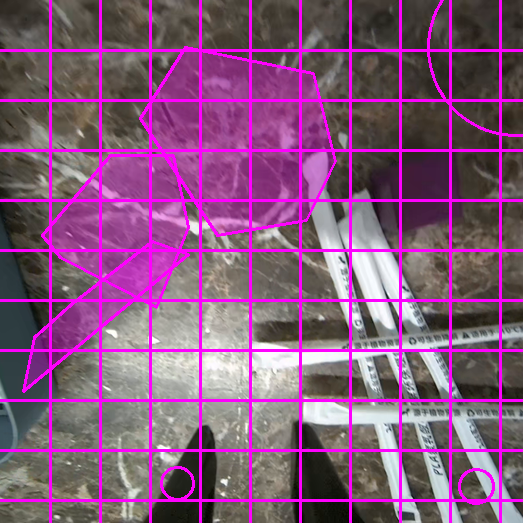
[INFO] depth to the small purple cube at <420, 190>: 0.135 m
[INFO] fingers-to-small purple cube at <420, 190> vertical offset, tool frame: up by 0.058 m
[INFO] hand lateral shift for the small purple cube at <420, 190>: right by 0.077 m
